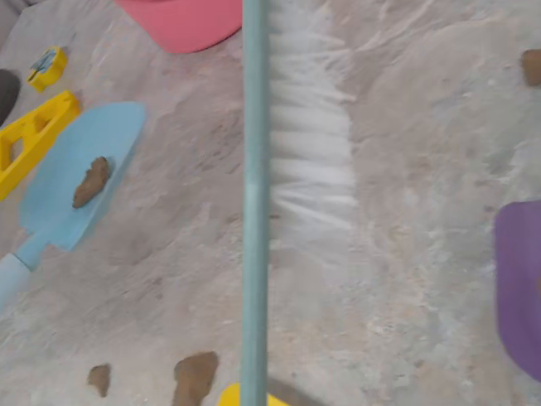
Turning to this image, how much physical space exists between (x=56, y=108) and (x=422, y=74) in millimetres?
389

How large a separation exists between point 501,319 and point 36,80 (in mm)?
577

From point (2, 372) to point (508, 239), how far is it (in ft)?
1.309

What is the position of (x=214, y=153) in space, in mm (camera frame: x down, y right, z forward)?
(-36, -48, 456)

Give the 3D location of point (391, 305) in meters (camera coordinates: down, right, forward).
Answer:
(0.056, 0.068, 0.321)

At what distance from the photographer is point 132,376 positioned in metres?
0.384

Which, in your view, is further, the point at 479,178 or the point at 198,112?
the point at 198,112

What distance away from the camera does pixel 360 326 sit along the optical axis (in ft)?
1.058

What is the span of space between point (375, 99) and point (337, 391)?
0.634 ft

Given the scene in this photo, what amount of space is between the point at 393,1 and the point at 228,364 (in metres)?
0.285

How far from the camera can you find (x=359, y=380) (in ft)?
1.008

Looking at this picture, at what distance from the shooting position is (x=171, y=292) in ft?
1.326

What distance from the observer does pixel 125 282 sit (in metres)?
0.432

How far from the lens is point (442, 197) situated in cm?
34.1

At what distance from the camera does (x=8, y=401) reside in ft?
1.412

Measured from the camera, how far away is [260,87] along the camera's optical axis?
95 millimetres

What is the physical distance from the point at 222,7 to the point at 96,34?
0.224 metres

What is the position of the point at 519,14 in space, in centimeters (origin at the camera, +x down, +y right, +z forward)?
(-11.4, 16.3, 38.2)

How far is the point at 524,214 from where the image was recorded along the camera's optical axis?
0.957ft
